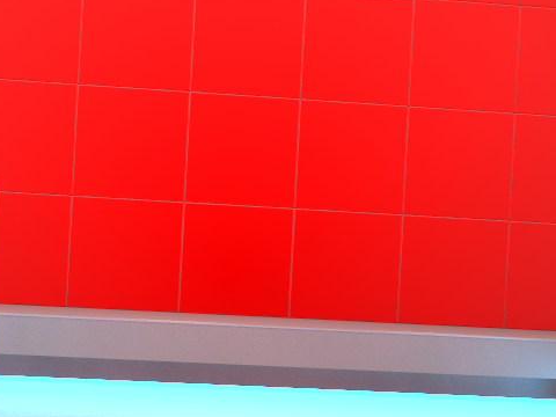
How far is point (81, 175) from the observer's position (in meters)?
4.66

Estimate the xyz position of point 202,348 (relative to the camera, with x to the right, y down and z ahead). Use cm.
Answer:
(-28, 52, 384)

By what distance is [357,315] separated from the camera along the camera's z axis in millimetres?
4671

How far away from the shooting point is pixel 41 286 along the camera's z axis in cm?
462

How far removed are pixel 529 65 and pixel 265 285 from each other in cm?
159

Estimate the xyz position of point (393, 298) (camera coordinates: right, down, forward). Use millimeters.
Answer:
(529, 412, 4682)

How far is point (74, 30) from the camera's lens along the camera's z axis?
470cm

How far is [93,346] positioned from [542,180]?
2224 mm

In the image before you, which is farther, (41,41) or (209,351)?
(41,41)

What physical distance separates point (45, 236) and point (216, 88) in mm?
1013

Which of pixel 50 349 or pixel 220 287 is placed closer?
pixel 50 349

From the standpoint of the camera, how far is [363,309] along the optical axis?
4.68m

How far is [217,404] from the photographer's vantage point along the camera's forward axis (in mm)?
3415

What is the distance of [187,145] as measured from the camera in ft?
15.4

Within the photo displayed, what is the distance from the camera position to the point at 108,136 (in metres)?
4.67

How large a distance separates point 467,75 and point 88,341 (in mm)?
2143

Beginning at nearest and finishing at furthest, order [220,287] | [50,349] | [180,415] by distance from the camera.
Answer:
[180,415] < [50,349] < [220,287]

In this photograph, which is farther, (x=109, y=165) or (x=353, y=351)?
(x=109, y=165)

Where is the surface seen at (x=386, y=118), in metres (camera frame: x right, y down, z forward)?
(0.50, -0.41, 4.73)

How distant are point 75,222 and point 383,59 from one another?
5.19 feet

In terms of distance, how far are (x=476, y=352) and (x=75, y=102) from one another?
2108mm

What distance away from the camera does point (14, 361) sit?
158 inches

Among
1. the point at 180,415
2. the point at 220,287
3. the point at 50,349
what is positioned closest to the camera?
the point at 180,415
